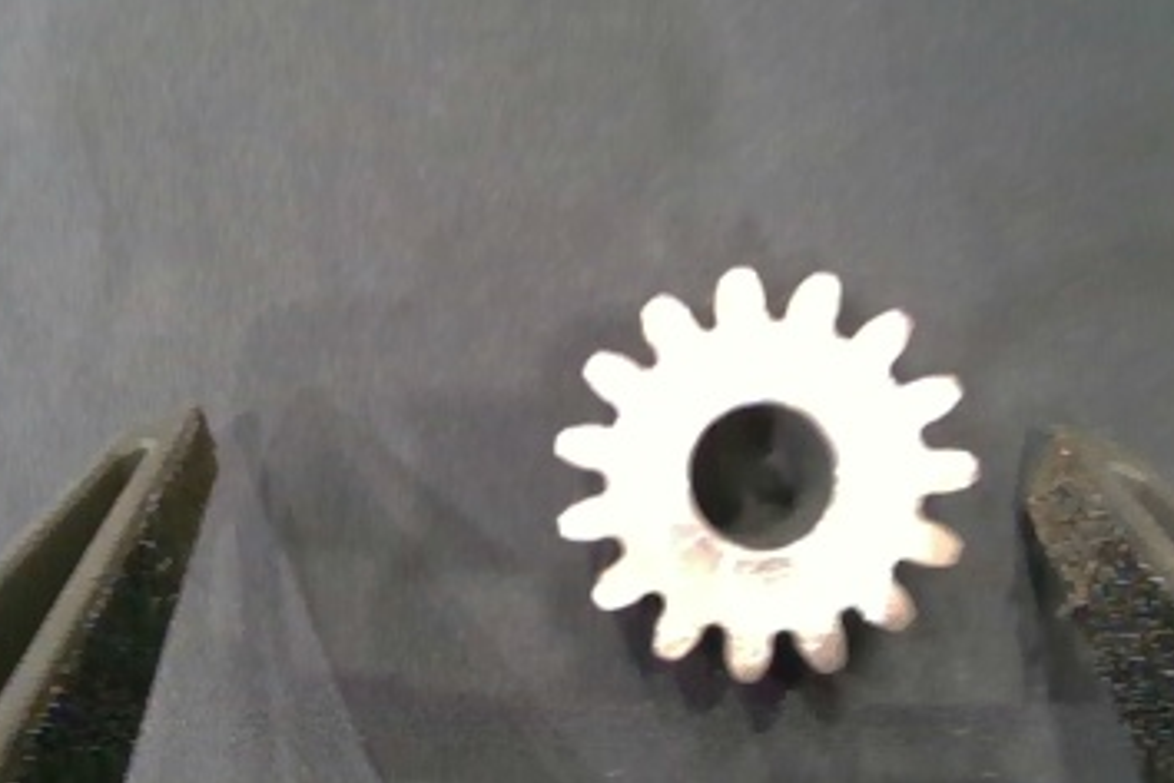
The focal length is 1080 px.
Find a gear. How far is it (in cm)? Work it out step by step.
Location: (744, 373)
Endpoints: (609, 481), (977, 466)
Size in the image = √((977 − 609)² + (481 − 466)²) = 368 px
True size ≈ 3.7 cm
Depth = focal length × true size ÷ size in the image = 1080 × 3.7 ÷ 368 = 10.9 cm
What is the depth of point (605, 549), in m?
0.138
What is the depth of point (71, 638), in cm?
8.8
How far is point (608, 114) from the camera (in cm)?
13.4
